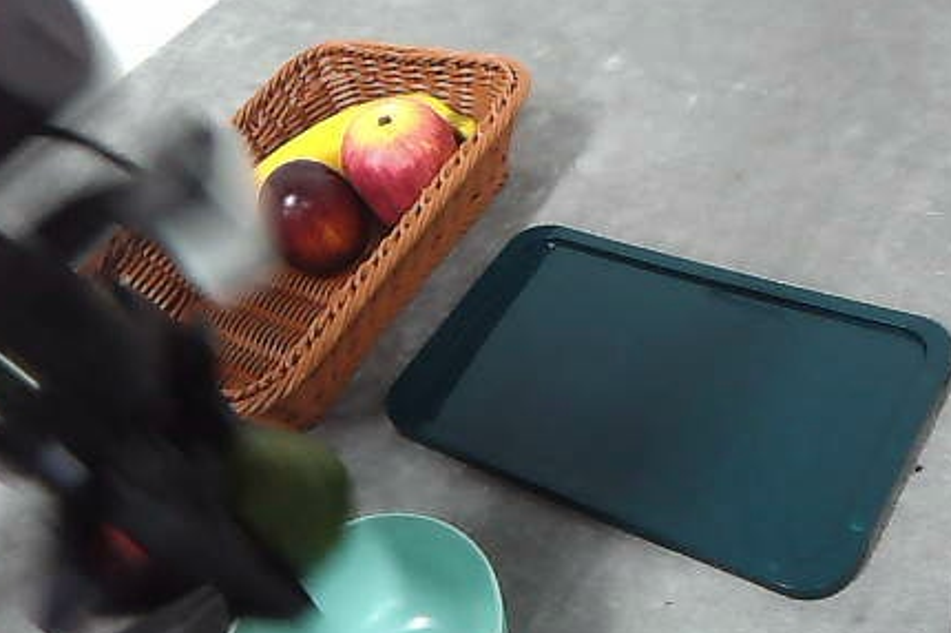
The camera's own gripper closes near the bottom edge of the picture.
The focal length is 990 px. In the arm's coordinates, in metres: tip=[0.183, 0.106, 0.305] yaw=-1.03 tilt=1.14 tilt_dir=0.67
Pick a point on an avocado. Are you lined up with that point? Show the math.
Avocado: at (290, 490)
Going straight down, the gripper lands: below the image
Gap right in the image ~ -0.144 m
Gap up in the image ~ 0.145 m
Image right, in the arm's axes = (cos(yaw), sin(yaw)) = (cos(-1.03), sin(-1.03)) = (0.515, -0.857)
Image up, in the arm's axes = (-sin(yaw), cos(yaw)) = (0.857, 0.515)
Move = gap right * image right + gap up * image up = -0.144 * (0.515, -0.857) + 0.145 * (0.857, 0.515) = (0.050, 0.198) m
New position = tip + move = (0.183, 0.106) + (0.050, 0.198) = (0.233, 0.304) m
Distance to move = sqrt(0.050**2 + 0.198**2) = 0.204 m
Lined up (within 0.02 m)? 0.204 >= 0.02, so no
